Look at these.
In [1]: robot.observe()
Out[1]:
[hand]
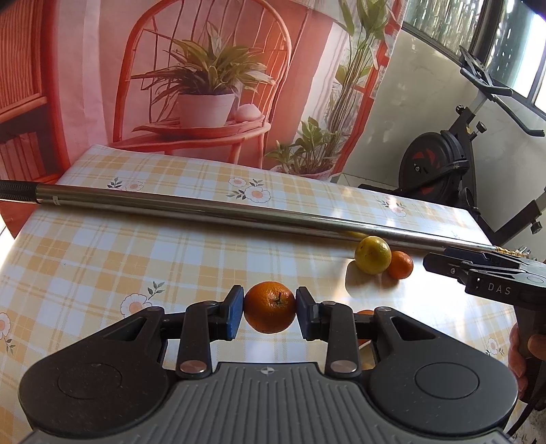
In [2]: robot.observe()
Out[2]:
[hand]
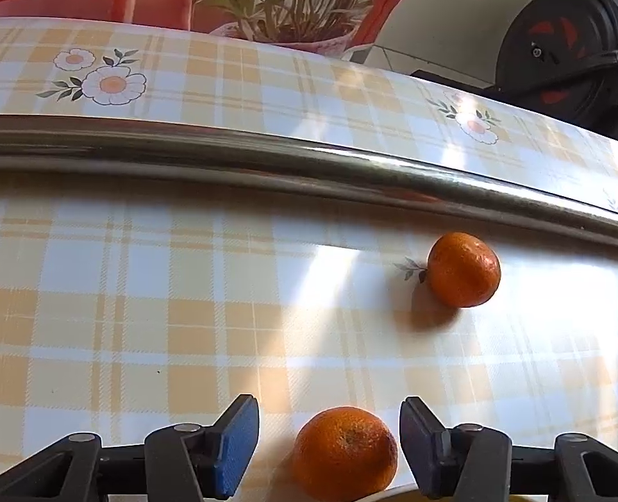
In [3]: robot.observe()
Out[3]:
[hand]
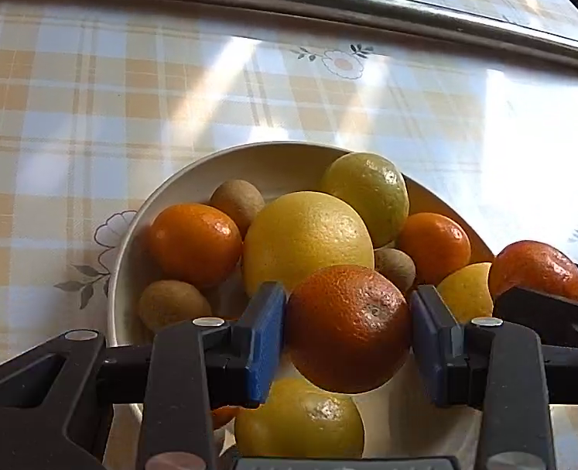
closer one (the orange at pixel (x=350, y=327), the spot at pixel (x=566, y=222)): orange at pixel (x=350, y=327)
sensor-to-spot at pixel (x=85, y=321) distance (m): 0.231
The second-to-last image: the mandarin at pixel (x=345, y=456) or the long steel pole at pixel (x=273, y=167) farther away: long steel pole
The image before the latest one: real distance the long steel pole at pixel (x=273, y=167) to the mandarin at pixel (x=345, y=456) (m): 0.134
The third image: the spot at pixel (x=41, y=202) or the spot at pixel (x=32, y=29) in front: spot at pixel (x=41, y=202)
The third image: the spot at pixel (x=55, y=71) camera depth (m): 0.302
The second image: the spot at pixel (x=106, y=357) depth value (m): 0.170
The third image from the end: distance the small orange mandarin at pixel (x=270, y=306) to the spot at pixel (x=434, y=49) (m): 1.620
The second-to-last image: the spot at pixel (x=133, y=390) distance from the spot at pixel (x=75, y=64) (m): 0.207
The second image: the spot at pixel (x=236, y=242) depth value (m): 0.220
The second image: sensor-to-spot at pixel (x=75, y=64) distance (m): 0.257
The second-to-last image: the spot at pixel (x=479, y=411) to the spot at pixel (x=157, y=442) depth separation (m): 0.121
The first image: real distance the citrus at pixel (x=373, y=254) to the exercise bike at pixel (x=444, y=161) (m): 1.099
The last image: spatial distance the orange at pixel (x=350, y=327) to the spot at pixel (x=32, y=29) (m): 0.287
